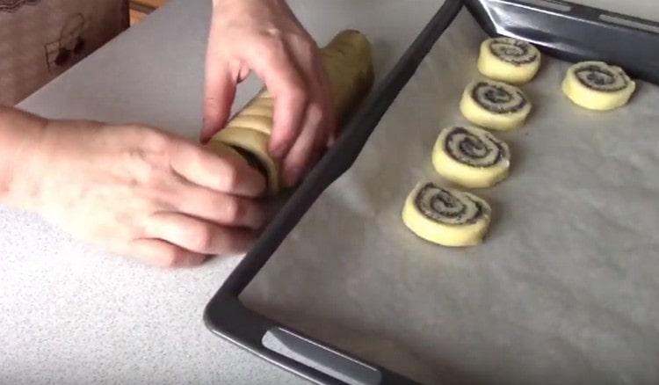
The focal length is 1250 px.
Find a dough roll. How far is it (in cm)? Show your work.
Pixel: (345, 95)
Endpoints: (212, 148), (370, 49)
Size in pixels = sqrt((370 - 212)^2 + (148 - 49)^2) = 186 px
Real size ≈ 13.1 cm
Depth = focal length * real size / size in pixels = 1250 * 13.1 / 186 = 88.0 cm
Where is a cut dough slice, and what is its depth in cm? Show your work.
Pixel: (446, 215)
Endpoints: (405, 206), (488, 226)
Size in pixels = sqrt((488 - 405)^2 + (226 - 206)^2) = 85 px
Real size ≈ 5.5 cm
Depth = focal length * real size / size in pixels = 1250 * 5.5 / 85 = 80.9 cm
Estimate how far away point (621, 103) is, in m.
0.92
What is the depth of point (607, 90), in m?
0.91
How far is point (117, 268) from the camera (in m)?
0.78
